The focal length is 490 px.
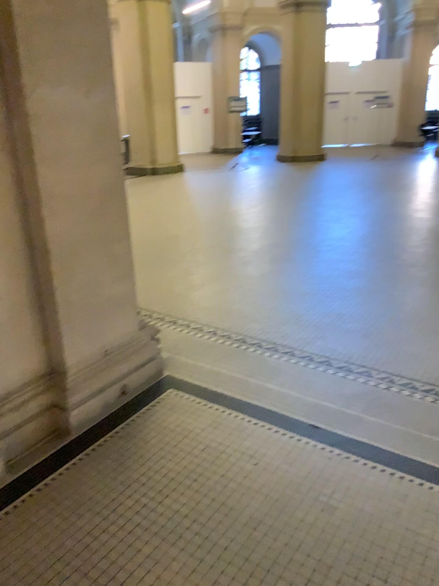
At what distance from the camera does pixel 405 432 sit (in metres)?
2.43

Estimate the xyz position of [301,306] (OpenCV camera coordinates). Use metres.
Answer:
(0.69, 0.17, 4.02)

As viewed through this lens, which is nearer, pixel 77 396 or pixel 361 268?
pixel 77 396

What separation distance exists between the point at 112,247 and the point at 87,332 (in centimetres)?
48

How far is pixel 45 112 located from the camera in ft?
7.08

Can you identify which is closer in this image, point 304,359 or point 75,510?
point 75,510

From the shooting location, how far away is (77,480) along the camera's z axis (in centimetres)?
217

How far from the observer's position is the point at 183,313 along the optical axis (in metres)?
3.93

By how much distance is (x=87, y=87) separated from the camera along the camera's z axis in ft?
7.60

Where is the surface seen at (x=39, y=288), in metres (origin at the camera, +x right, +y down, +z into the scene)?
(-0.87, 0.01, 2.36)

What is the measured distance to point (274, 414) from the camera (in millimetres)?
2619

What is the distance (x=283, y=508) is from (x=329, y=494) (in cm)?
21

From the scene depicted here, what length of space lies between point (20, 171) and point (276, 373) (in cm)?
185

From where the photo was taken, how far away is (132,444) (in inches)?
94.6

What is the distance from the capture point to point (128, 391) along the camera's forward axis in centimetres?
276

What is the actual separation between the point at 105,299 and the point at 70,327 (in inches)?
10.2

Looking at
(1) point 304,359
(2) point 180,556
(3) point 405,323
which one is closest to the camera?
(2) point 180,556

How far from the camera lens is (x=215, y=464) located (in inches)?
88.3

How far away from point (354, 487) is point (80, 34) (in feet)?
7.75

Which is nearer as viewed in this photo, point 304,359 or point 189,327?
point 304,359

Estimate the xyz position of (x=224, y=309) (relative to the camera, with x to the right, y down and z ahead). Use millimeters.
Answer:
(46, 185, 4004)

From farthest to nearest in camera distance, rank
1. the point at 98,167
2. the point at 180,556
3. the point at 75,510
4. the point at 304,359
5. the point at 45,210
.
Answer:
the point at 304,359, the point at 98,167, the point at 45,210, the point at 75,510, the point at 180,556

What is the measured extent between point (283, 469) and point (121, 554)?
2.59ft
